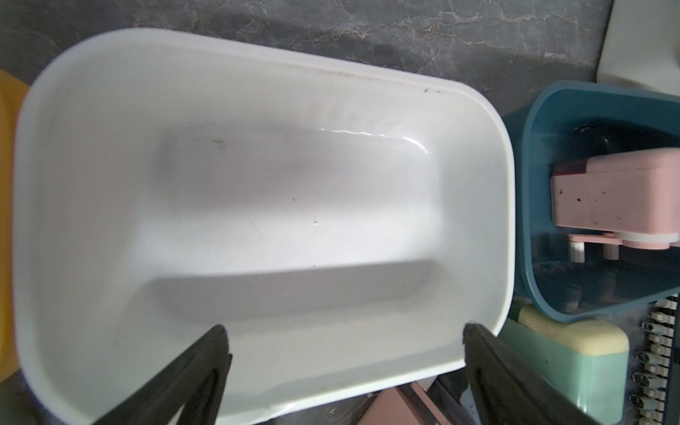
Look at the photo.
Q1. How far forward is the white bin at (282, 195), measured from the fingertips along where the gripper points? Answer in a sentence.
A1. Only counting the approach direction, the white bin is forward of the fingertip plane by 9.7 cm.

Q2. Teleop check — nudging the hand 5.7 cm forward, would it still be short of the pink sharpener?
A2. Yes.

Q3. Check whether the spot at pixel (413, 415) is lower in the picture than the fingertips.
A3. Yes.

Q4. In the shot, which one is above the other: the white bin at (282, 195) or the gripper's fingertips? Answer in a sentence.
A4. The white bin at (282, 195) appears above the gripper's fingertips in the shot.

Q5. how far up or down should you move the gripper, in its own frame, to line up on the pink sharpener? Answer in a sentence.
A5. In the gripper's frame, the pink sharpener's up/down displacement from the approach line is 0.6 cm up.

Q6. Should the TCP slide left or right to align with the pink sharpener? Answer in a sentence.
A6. To center on the pink sharpener, the arm must translate right.

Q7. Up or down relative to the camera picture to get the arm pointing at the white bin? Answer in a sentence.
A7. In the camera picture, the vertical way to aim at the white bin is up.

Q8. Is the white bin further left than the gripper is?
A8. Yes.

